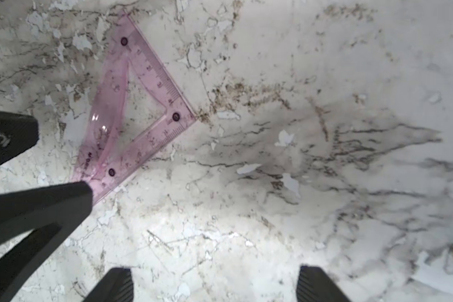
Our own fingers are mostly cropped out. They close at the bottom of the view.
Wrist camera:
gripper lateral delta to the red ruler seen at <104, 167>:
5.9 cm to the left.
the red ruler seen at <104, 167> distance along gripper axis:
7.2 cm.
